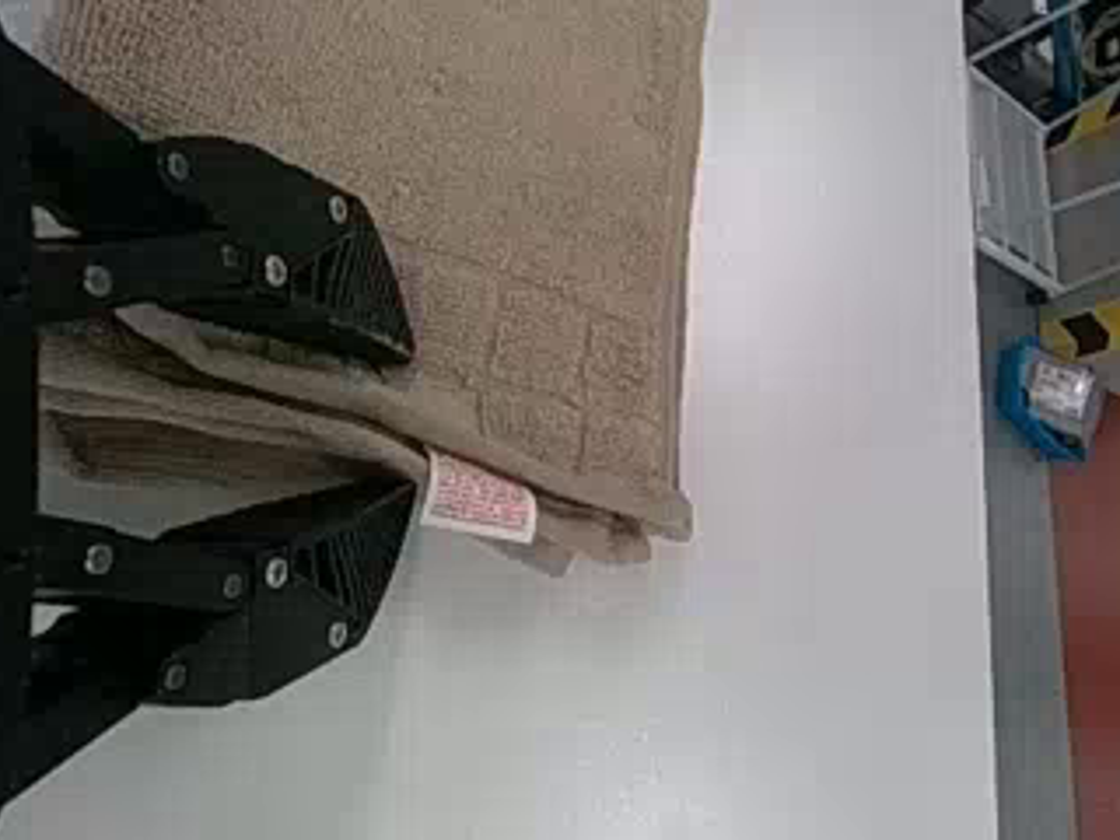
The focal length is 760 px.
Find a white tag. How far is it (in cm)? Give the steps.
Location: (481, 498)
Endpoints: (427, 488), (536, 513)
Size in pixels = √((536 − 427)² + (513 − 488)²) = 112 px
Physical size ≈ 3.0 cm
Distance = focal length × physical size ÷ size in pixels = 760 × 3.0 ÷ 112 = 20.4 cm
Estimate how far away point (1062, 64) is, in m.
2.245
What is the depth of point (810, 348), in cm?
31.2
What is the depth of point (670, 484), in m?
0.242
